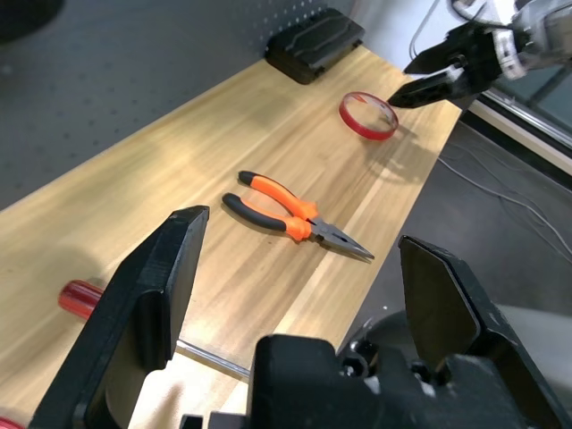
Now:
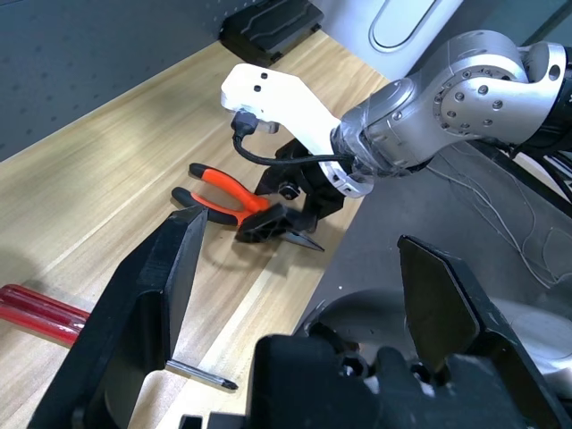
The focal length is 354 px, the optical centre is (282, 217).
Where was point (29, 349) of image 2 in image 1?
hidden
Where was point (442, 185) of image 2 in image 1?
[492, 202]
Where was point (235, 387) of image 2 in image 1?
hidden
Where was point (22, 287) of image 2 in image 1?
[87, 283]
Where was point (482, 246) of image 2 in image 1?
[540, 267]
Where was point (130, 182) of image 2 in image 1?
[184, 189]
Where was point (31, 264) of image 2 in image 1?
[94, 263]
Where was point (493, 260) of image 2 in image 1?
[554, 282]
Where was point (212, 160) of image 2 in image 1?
[260, 168]
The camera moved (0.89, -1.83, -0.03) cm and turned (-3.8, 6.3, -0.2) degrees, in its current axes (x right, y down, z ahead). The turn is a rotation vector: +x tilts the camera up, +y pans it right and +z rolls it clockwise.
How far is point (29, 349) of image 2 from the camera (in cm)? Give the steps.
Same point in image 1: hidden, so can't triangulate
Depth by eye ~ 25.1 cm
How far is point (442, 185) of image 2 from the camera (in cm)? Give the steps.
Same point in image 1: (492, 202)
Lens distortion: small
With the camera's turn undone = (492, 202) rotated by (3.8, -6.3, 0.2) degrees = (443, 180)
Shift in y = 180 - 185 = -5 px, too small to triangulate
Depth by eye ~ 159.5 cm
